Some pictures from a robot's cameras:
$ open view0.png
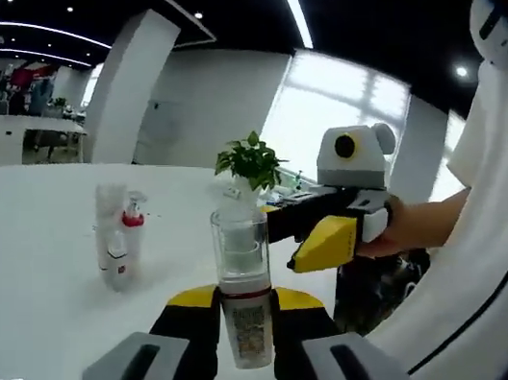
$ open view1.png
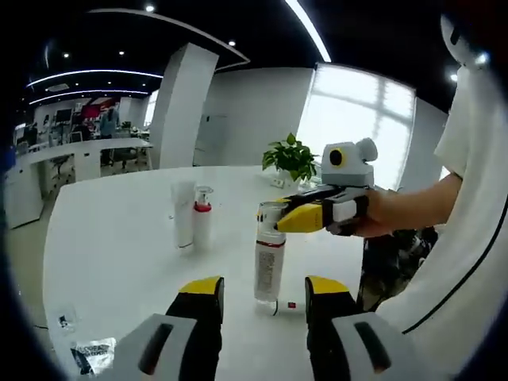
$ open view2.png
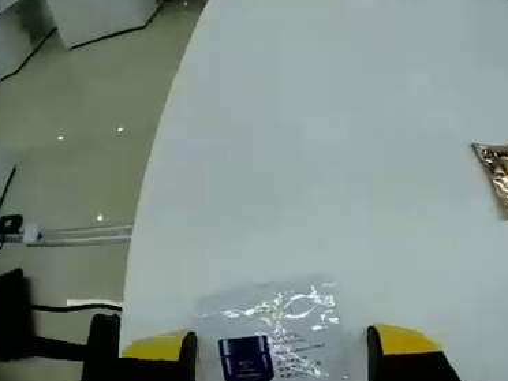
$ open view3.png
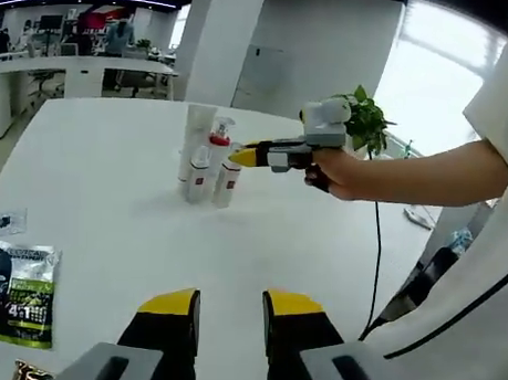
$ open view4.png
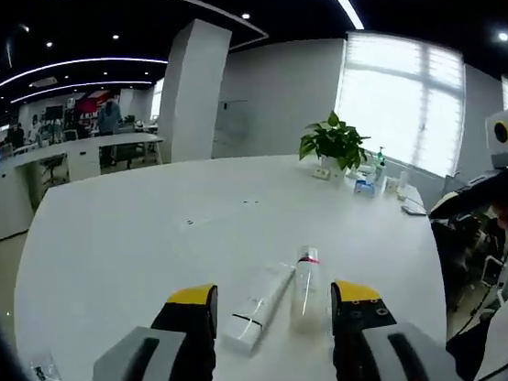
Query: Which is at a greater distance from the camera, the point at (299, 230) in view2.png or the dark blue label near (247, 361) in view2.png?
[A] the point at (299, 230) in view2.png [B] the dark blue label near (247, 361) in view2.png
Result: [A] the point at (299, 230) in view2.png
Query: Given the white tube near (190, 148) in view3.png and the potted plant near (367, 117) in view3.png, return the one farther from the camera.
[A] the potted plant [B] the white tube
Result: [A] the potted plant
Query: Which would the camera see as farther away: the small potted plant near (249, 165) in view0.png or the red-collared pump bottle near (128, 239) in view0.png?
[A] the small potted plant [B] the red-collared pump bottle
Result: [A] the small potted plant
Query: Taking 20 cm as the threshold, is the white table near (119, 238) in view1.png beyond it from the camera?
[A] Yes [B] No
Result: [A] Yes
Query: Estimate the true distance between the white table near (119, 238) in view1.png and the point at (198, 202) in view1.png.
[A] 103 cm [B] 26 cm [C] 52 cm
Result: [B] 26 cm
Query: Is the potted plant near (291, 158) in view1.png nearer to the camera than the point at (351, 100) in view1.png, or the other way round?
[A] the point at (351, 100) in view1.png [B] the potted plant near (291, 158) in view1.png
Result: [B] the potted plant near (291, 158) in view1.png
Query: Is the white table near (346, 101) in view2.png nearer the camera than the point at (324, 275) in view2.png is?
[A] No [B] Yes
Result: [A] No
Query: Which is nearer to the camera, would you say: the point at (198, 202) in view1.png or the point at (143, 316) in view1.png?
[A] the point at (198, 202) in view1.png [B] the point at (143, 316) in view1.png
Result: [B] the point at (143, 316) in view1.png
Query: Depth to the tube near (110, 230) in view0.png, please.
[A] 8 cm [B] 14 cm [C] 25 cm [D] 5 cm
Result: [C] 25 cm
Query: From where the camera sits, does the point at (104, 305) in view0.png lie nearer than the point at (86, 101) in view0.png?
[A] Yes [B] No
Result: [A] Yes
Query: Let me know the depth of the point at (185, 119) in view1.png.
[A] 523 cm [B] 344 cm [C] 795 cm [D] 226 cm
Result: [D] 226 cm
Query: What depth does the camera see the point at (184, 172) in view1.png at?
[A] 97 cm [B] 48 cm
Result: [A] 97 cm
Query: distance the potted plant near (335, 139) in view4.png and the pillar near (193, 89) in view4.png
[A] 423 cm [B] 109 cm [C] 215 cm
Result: [C] 215 cm
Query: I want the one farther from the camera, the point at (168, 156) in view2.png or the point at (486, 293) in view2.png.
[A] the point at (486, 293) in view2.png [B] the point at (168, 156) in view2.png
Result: [B] the point at (168, 156) in view2.png
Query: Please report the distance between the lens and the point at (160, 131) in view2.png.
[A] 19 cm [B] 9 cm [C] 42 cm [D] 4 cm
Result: [A] 19 cm
